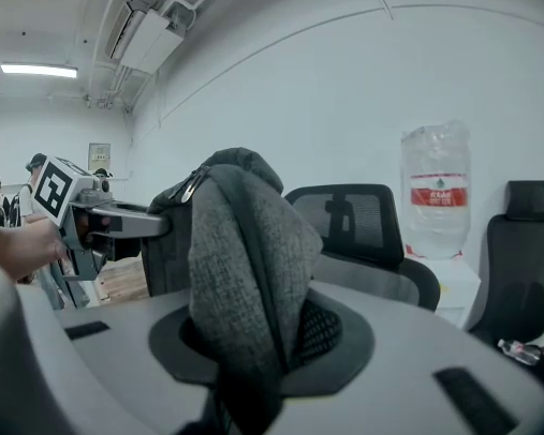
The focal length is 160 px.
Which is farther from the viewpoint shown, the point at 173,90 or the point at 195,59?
the point at 173,90

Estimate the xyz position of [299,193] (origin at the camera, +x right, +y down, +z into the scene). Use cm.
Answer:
(8.2, -7.0, 47.0)

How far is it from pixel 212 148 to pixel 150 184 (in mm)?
1540

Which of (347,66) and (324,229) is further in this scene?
(347,66)

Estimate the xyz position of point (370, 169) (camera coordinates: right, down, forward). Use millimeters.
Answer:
(439, -202, 640)

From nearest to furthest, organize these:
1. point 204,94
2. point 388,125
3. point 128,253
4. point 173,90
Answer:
1. point 128,253
2. point 388,125
3. point 204,94
4. point 173,90

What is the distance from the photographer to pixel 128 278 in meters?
1.719

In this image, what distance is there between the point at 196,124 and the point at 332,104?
115.4 centimetres

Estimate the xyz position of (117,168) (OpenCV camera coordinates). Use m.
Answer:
(-3.170, -0.926, 2.424)

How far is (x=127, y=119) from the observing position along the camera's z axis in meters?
2.301

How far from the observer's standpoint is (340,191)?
40.3 centimetres

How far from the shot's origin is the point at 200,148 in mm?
1231

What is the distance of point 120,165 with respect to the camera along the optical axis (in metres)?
2.463

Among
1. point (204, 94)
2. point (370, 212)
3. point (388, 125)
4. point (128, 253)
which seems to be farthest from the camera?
point (204, 94)

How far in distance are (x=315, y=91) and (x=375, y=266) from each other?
2.728ft

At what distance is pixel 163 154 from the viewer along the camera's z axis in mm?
1638

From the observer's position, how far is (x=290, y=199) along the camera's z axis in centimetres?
47.3

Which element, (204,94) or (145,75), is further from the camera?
(145,75)

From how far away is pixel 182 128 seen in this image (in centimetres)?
134.7

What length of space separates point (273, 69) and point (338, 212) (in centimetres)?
98.5

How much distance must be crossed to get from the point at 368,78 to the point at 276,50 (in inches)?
24.50

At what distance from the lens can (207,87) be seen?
1087 mm

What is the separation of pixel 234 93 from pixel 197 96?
0.524 metres
